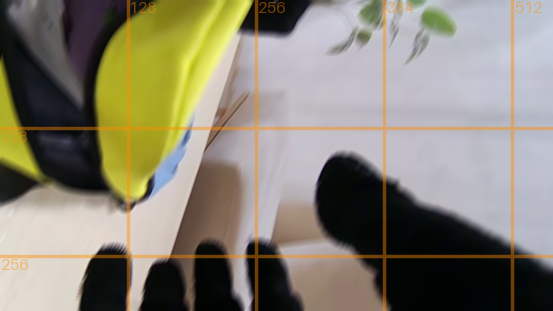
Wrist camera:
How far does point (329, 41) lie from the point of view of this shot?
Maybe 34.1 inches.
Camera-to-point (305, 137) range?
The depth is 27.5 inches.
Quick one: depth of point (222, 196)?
Close to 24.2 inches.
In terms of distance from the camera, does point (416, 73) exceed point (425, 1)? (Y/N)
N
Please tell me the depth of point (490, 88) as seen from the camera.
28.0 inches.
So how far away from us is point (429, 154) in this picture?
25.1 inches or so.
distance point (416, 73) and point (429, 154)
Roughly 9.1 inches.
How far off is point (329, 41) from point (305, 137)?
Approximately 12.8 inches.
